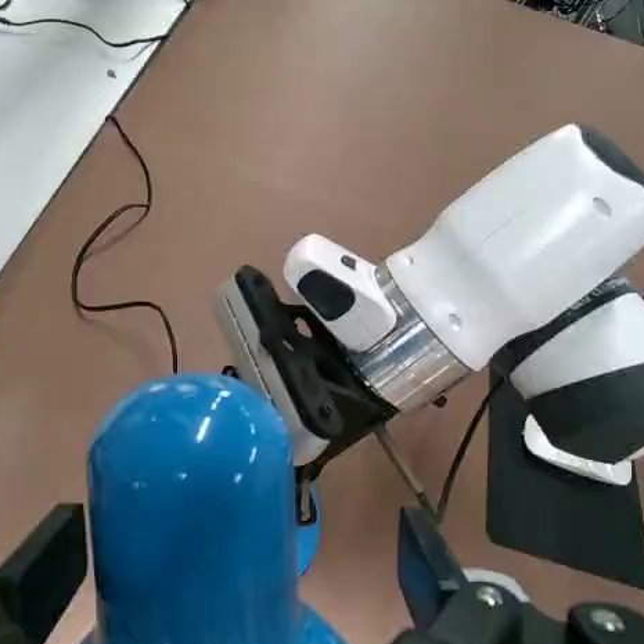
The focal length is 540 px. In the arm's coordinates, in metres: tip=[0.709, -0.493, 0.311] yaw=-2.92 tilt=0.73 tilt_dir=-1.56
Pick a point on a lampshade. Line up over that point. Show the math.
Lampshade: at (191, 478)
Spot straight below the gripper: (245, 514)
Offset right in the picture ≈ -0.017 m
Offset up in the picture ≈ -0.004 m
Picture right, in the arm's axes = (cos(yaw), sin(yaw)) = (cos(-2.92), sin(-2.92)) = (-0.976, -0.220)
Picture up, in the arm's axes = (-sin(yaw), cos(yaw)) = (0.220, -0.976)
Move = offset right * picture right + offset up * picture up = -0.017 * (-0.976, -0.220) + (-0.004) * (0.220, -0.976) = (0.016, 0.008) m
Target = tip + move = (0.709, -0.493) + (0.016, 0.008) = (0.725, -0.485) m
Distance to move = sqrt(0.016^2 + 0.008^2) = 0.018 m
Lined up already (within 0.02 m)? 0.018 < 0.02, so yes
